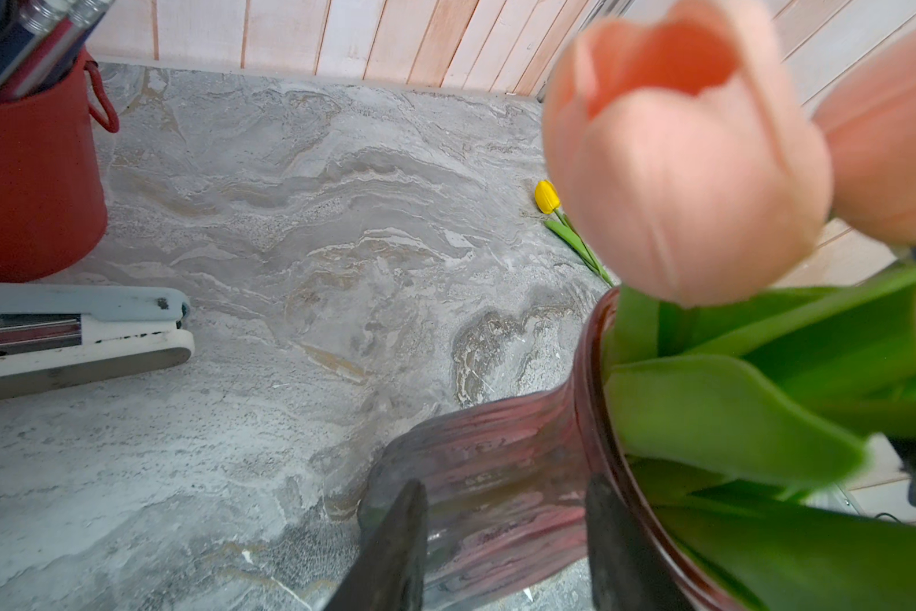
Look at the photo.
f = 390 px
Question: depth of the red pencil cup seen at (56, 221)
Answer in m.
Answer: Along the camera's viewing axis, the red pencil cup seen at (56, 221) is 0.203 m out.

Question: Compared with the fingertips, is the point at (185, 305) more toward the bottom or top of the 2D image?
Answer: The point at (185, 305) is nearer the top of the 2D image than the fingertips.

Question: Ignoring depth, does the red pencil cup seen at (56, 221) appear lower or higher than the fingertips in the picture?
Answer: In the picture, the red pencil cup seen at (56, 221) appears higher than the fingertips.

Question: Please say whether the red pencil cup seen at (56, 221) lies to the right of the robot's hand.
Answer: No.

